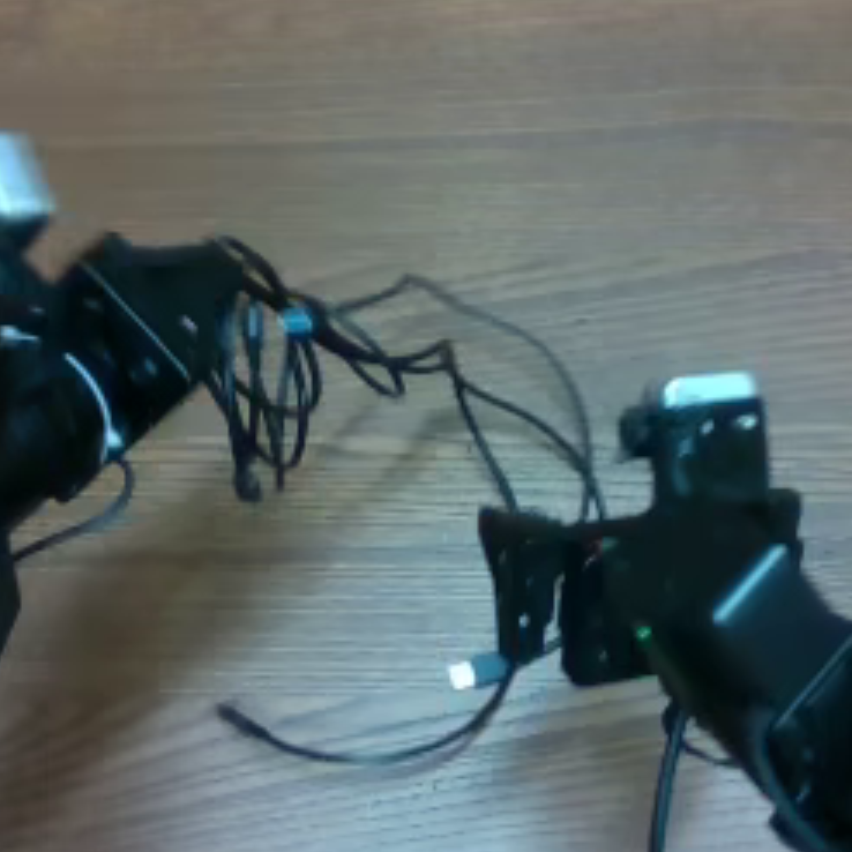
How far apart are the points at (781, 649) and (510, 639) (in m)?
0.173
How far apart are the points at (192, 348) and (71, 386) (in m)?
0.048
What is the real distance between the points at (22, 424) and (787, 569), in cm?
27.7
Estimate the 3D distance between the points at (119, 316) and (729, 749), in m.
0.281
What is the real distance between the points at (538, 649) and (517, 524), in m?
0.059
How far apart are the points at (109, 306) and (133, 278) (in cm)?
1.4
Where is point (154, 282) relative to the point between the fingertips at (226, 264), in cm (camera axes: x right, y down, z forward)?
-2.8, 1.1, -2.4
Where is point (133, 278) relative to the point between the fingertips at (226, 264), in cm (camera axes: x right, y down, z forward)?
-2.3, 1.8, -9.8
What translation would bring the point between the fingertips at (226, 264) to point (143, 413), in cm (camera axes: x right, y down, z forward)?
-2.3, 6.9, -7.3
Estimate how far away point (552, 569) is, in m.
0.660
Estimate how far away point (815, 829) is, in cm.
53.2
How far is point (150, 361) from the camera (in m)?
0.608
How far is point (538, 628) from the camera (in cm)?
67.1
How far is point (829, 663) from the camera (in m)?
0.540
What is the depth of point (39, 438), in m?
0.581
